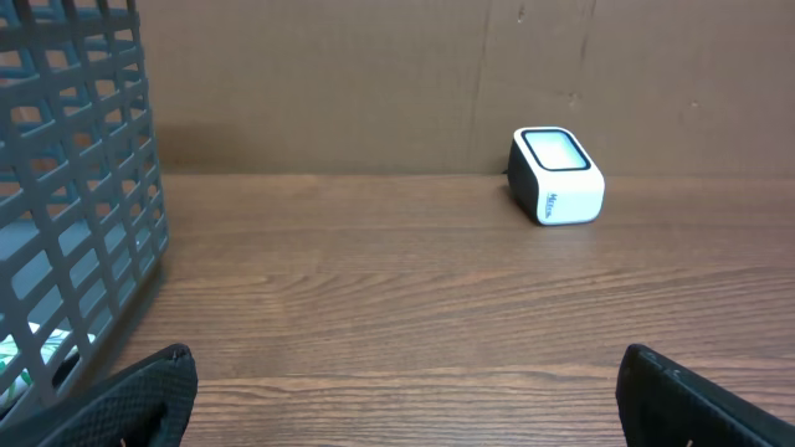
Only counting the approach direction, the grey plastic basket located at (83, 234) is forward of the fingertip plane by 15.2 centimeters.
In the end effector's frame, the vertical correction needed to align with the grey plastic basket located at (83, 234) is 4.4 centimeters down.
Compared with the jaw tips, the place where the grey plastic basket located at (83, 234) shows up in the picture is higher.
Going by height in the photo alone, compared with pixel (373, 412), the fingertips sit higher.
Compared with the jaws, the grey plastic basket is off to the left.
